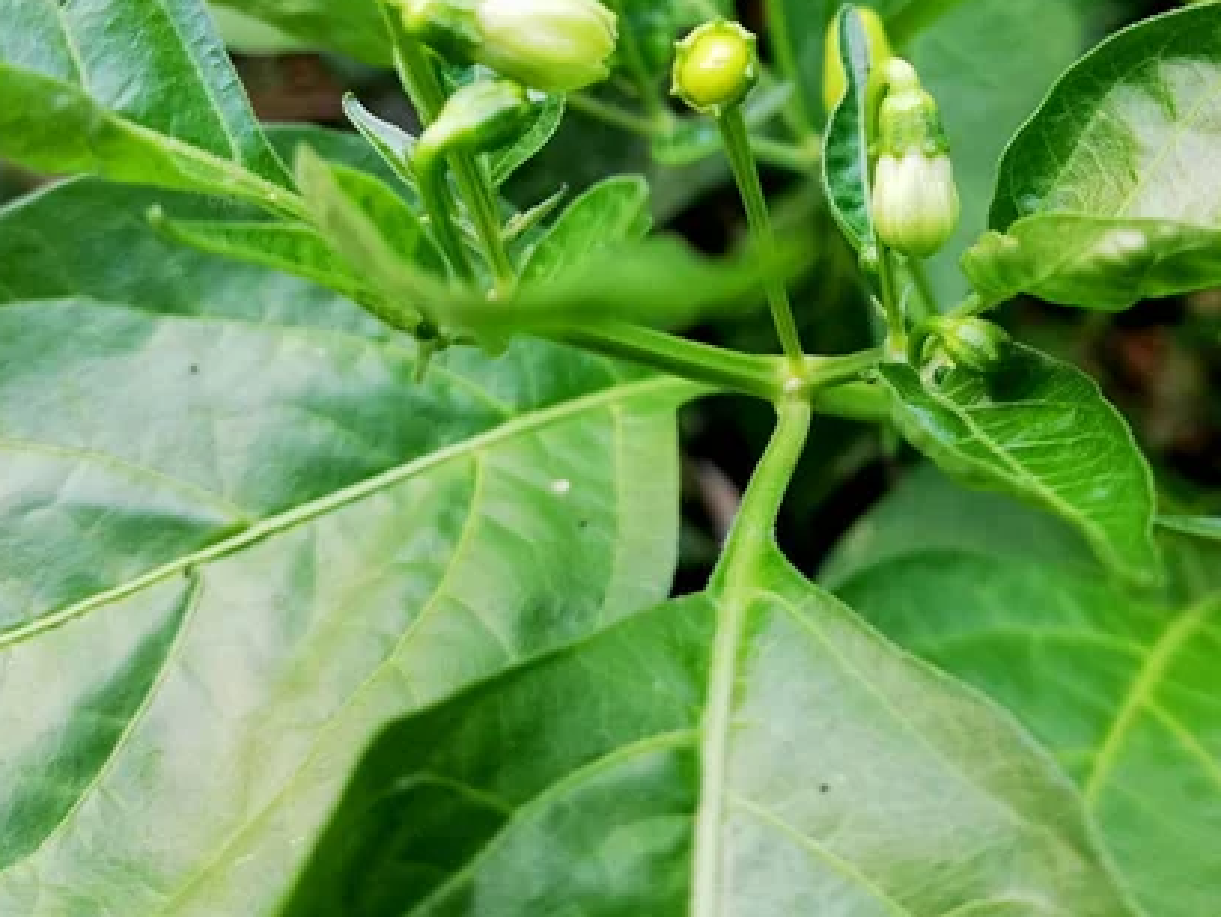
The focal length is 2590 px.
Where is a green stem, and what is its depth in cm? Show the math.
Position in the image: (760, 224)
Edge pixels: (728, 108), (796, 364)
Size in pixels = sqrt((796 - 728)**2 + (364 - 108)**2) = 265 px
Actual size ~ 1.8 cm
Distance from the camera = focal length * actual size / size in pixels = 2590 * 1.8 / 265 = 17.6 cm
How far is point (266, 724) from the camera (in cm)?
18.5
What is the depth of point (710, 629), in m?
0.18
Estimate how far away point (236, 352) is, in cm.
19.6
